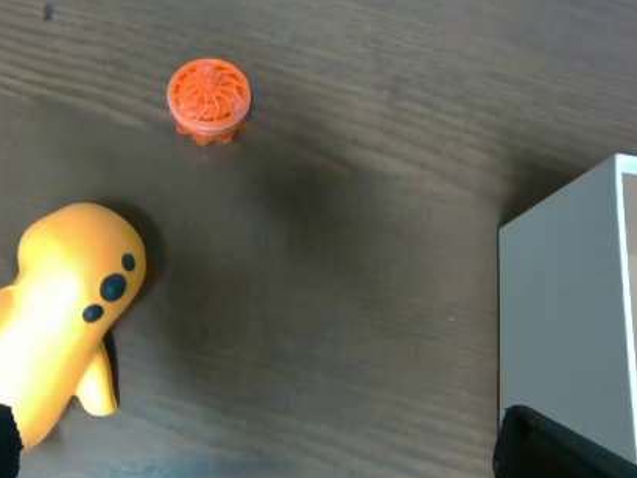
How wide is the small round orange ridged cap from the gripper's point of view?

2.0 in

What's the distance from my viewpoint to the small round orange ridged cap?

12.3 in

The yellow figure toy is how far from the camera?

8.8 in

